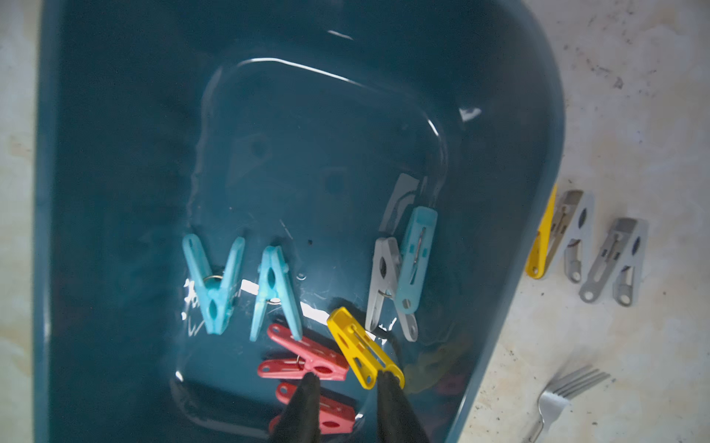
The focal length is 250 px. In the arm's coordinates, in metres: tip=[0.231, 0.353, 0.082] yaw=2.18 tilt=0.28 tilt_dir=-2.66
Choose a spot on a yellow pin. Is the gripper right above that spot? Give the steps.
Yellow pin: at (360, 344)
Spot straight below the gripper: (348, 296)
Offset right in the image ~ 0.007 m
Offset up in the image ~ -0.025 m
Image right, in the arm's axes = (cos(yaw), sin(yaw)) = (cos(2.18), sin(2.18)) = (-0.572, 0.820)
Image up, in the arm's axes = (-sin(yaw), cos(yaw)) = (-0.820, -0.572)
Move = offset right * image right + offset up * image up = 0.007 * (-0.572, 0.820) + (-0.025) * (-0.820, -0.572) = (0.016, 0.020) m
New position = tip + move = (0.231, 0.353) + (0.016, 0.020) = (0.247, 0.373) m
Length of the move = sqrt(0.016**2 + 0.020**2) = 0.026 m
Lined up (within 0.02 m)? 0.026 >= 0.02, so no
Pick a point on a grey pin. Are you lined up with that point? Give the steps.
Grey pin: at (384, 275)
Spot straight below the gripper: (348, 296)
Offset right in the image ~ 0.021 m
Offset up in the image ~ 0.016 m
Image right, in the arm's axes = (cos(yaw), sin(yaw)) = (cos(2.18), sin(2.18)) = (-0.572, 0.820)
Image up, in the arm's axes = (-sin(yaw), cos(yaw)) = (-0.820, -0.572)
Move = offset right * image right + offset up * image up = 0.021 * (-0.572, 0.820) + 0.016 * (-0.820, -0.572) = (-0.025, 0.008) m
New position = tip + move = (0.231, 0.353) + (-0.025, 0.008) = (0.206, 0.361) m
Length of the move = sqrt((-0.025)**2 + 0.008**2) = 0.026 m
Lined up (within 0.02 m)? 0.026 >= 0.02, so no
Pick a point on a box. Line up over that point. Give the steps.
Box: at (115, 153)
Spot straight below the gripper: (348, 296)
Offset right in the image ~ -0.086 m
Offset up in the image ~ 0.076 m
Image right, in the arm's axes = (cos(yaw), sin(yaw)) = (cos(2.18), sin(2.18)) = (-0.572, 0.820)
Image up, in the arm's axes = (-sin(yaw), cos(yaw)) = (-0.820, -0.572)
Move = offset right * image right + offset up * image up = -0.086 * (-0.572, 0.820) + 0.076 * (-0.820, -0.572) = (-0.013, -0.114) m
New position = tip + move = (0.231, 0.353) + (-0.013, -0.114) = (0.218, 0.239) m
Length of the move = sqrt((-0.013)**2 + (-0.114)**2) = 0.115 m
Lined up to begin with (within 0.02 m)? 0.115 >= 0.02, so no
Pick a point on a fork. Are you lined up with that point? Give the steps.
Fork: at (564, 386)
Spot straight below the gripper: (348, 296)
Offset right in the image ~ 0.161 m
Offset up in the image ~ -0.072 m
Image right, in the arm's axes = (cos(yaw), sin(yaw)) = (cos(2.18), sin(2.18)) = (-0.572, 0.820)
Image up, in the arm's axes = (-sin(yaw), cos(yaw)) = (-0.820, -0.572)
Move = offset right * image right + offset up * image up = 0.161 * (-0.572, 0.820) + (-0.072) * (-0.820, -0.572) = (-0.033, 0.173) m
New position = tip + move = (0.231, 0.353) + (-0.033, 0.173) = (0.198, 0.526) m
Length of the move = sqrt((-0.033)**2 + 0.173**2) = 0.176 m
Lined up (within 0.02 m)? 0.176 >= 0.02, so no
